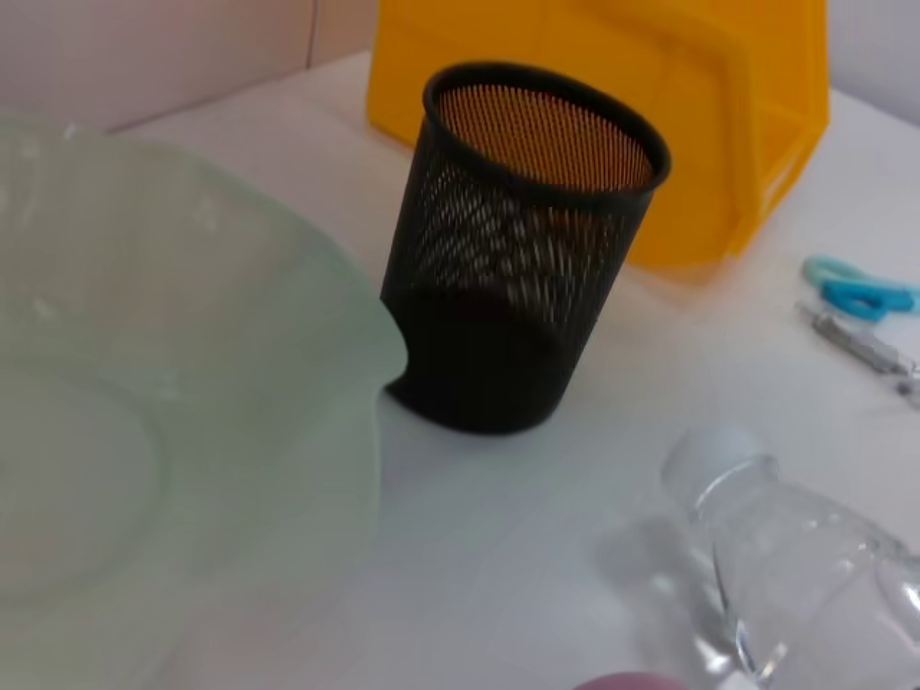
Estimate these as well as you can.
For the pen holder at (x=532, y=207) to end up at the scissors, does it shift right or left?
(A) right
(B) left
(A) right
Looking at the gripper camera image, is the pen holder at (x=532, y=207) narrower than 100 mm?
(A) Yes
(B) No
(A) Yes
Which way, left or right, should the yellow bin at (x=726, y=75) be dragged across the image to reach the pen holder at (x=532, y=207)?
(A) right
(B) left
(B) left
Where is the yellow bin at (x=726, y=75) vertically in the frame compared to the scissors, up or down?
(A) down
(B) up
(B) up
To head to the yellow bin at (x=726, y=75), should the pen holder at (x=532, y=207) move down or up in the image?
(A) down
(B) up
(B) up
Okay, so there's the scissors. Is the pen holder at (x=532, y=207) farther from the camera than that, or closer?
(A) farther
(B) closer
(B) closer
